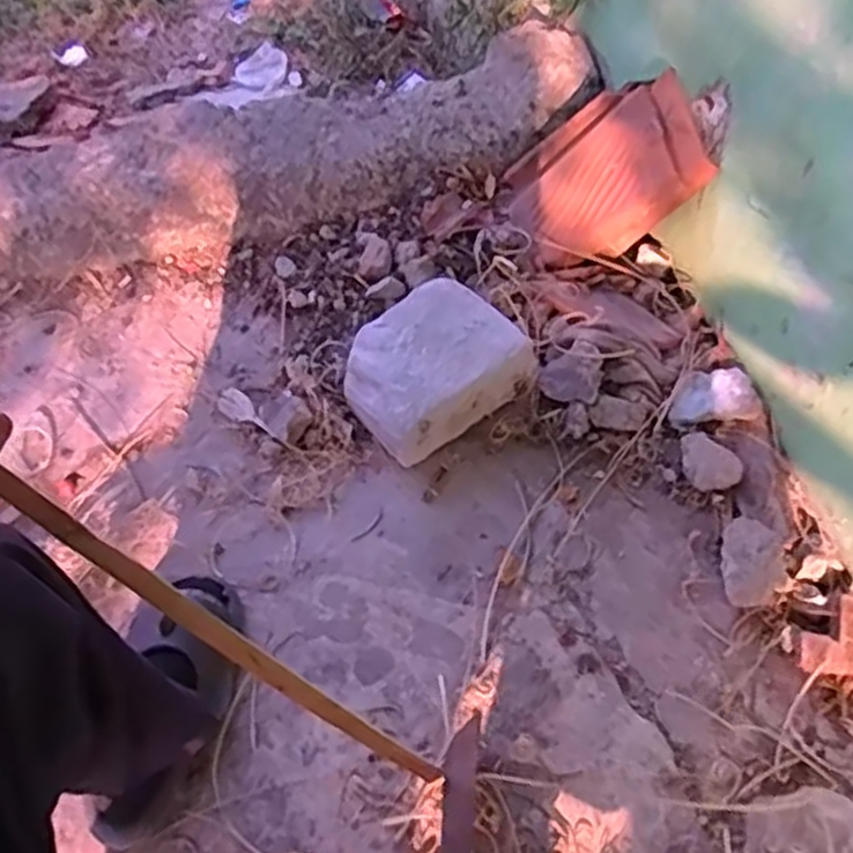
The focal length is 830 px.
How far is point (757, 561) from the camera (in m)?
0.966
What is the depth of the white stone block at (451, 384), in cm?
114.3
